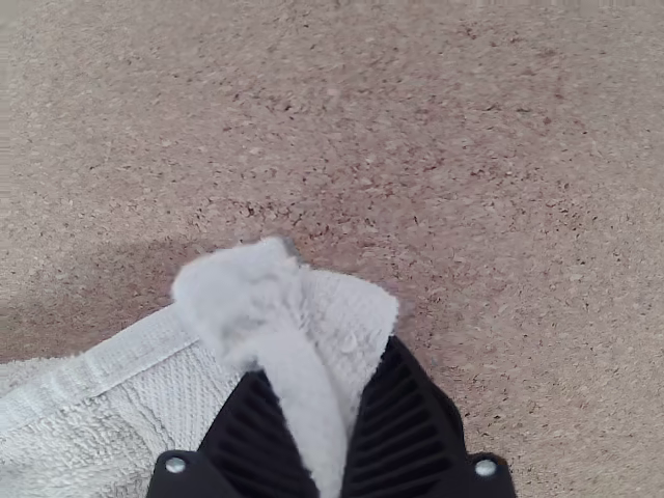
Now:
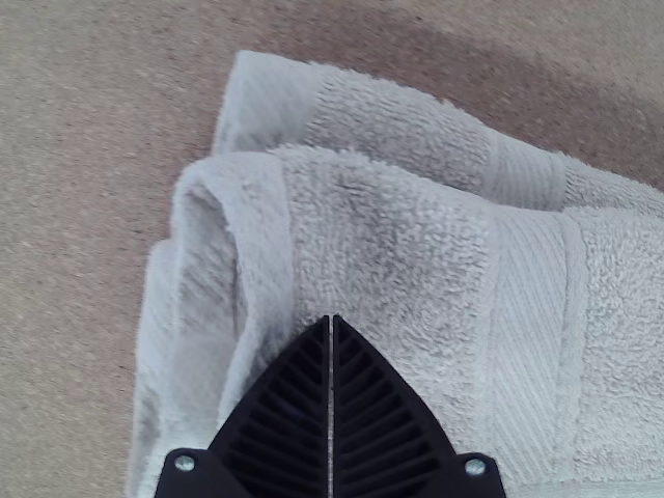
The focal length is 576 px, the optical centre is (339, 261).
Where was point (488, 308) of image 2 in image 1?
out of view
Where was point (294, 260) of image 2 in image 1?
out of view
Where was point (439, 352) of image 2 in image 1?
out of view
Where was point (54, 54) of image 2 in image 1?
out of view
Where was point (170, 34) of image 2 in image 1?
out of view
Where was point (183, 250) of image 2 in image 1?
out of view
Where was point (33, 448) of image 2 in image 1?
out of view
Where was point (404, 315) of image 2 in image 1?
out of view
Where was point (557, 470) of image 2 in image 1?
out of view
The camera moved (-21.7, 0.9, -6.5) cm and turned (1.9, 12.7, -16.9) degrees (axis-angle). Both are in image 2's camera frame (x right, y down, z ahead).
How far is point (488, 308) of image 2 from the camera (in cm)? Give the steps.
Same point in image 1: out of view, so can't triangulate
Depth by eye ≈ 14.7 cm
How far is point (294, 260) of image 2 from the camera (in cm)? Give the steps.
Same point in image 1: out of view, so can't triangulate
Depth by eye ≈ 13.7 cm
